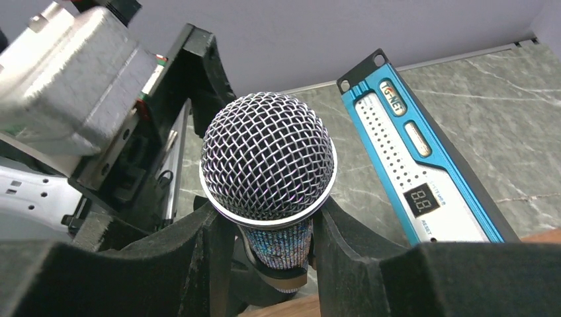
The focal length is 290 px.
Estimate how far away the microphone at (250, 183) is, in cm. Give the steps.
Physical span ≈ 4.7 cm
Endpoints: (199, 169), (322, 203)
Span in the image = sqrt((322 - 199)^2 + (203 - 169)^2) = 128 px
Distance from the camera = focal length * physical span / span in the image = 290 * 4.7 / 128 = 10.6 cm
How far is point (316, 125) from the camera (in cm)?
10.8
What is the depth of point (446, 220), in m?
0.16
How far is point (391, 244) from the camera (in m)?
0.08
